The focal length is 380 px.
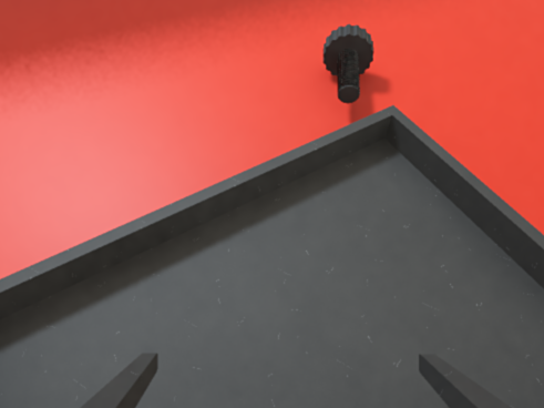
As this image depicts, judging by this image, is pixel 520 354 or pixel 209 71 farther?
pixel 209 71

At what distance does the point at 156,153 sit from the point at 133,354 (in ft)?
0.433

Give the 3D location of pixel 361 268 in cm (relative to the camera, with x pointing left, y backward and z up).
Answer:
(-4.9, -20.9, -3.5)

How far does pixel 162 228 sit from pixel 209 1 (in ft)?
0.890

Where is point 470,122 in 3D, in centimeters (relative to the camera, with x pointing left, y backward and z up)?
(-14.4, -27.9, 5.9)

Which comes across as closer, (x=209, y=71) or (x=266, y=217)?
(x=266, y=217)

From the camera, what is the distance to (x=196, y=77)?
30.9cm

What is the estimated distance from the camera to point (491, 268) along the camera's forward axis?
209 mm

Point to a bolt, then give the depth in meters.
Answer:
(348, 57), 0.280 meters

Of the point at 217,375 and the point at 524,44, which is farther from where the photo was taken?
the point at 524,44

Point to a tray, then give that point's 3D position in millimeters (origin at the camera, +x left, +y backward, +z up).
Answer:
[293, 292], at (-11, -201, -46)

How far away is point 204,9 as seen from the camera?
1.209 ft

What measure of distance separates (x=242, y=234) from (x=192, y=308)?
0.163 feet

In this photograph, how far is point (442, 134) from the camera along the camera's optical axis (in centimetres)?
27.1

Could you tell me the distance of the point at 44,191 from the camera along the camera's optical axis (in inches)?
9.56

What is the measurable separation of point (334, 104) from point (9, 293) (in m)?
0.234

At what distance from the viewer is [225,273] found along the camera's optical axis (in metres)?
0.207

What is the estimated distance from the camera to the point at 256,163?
0.256 metres

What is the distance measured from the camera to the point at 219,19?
35.8 centimetres
